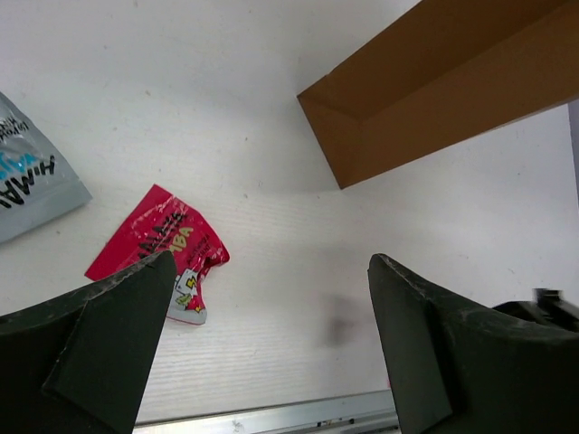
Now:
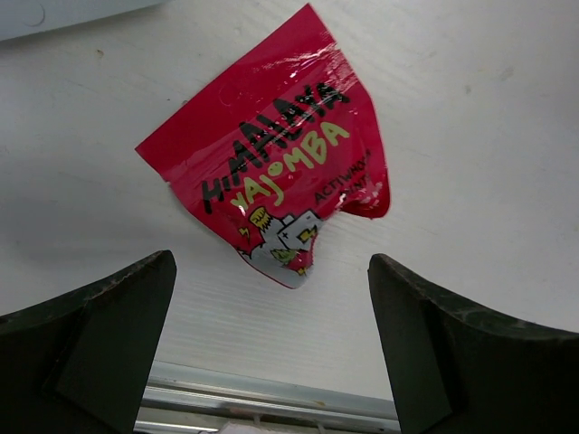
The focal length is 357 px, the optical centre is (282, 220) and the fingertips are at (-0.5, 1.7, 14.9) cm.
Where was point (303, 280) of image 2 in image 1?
[204, 317]
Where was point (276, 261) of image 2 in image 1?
[180, 306]
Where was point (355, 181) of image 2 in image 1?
[203, 247]
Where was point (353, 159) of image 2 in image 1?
[199, 238]
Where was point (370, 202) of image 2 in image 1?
[217, 257]
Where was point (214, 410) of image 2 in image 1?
out of view
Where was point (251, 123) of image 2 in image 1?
[144, 242]
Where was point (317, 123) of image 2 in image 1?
[177, 230]
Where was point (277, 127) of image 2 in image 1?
[158, 239]
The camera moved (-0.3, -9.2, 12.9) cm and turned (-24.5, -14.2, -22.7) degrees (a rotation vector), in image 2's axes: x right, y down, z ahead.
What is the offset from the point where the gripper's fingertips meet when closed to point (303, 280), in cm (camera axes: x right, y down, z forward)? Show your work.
Match in image 1: (204, 317)
Lens distortion: small
With the camera's turn undone = (204, 317) rotated by (24.5, 14.2, 22.7) degrees = (293, 145)
Disparity in y = 145 - 280 = -135 px
Pixels from centre = 145 - 220 = -75 px
Depth = (focal length × move down - pixels from centre × move ahead) / disparity = (357 × (-9.2) - (-75) × 12.9) / (-135) = (-3284.4 - (-967.5)) / (-135) = -2316.9 / (-135) = 17.2 cm
Right of the camera = (x - centre x) × depth / focal length = (303 - 282) × 17.2 / 357 = 1.0 cm
Down from the camera = (y - centre y) × depth / focal length = (280 - 220) × 17.2 / 357 = 2.9 cm
From the fingertips = (right, down, depth) - fingertips = (1.0, 2.9, 17.2) - (-0.5, 1.7, 14.9) = (1.5, 1.2, 2.3) cm
If I closed now, would that point be between the fingertips? no
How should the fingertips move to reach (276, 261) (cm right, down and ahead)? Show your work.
Match in image 1: (180, 306)
Lens distortion: small
With the camera's turn undone = (180, 306) rotated by (24.5, 14.2, 22.7) degrees = (275, 126)
Disparity in y = 126 - 261 = -135 px
Pixels from centre = 126 - 220 = -94 px
Depth = (focal length × move down - pixels from centre × move ahead) / disparity = (357 × (-9.2) - (-94) × 12.9) / (-135) = (-3284.4 - (-1212.6)) / (-135) = -2071.8 / (-135) = 15.3 cm
Right of the camera = (x - centre x) × depth / focal length = (276 - 282) × 15.3 / 357 = -0.3 cm
Down from the camera = (y - centre y) × depth / focal length = (261 - 220) × 15.3 / 357 = 1.8 cm
From the fingertips = (right, down, depth) - fingertips = (-0.3, 1.8, 15.3) - (-0.5, 1.7, 14.9) = (0.2, 0.1, 0.4) cm
If I closed now, would that point be between the fingertips? yes
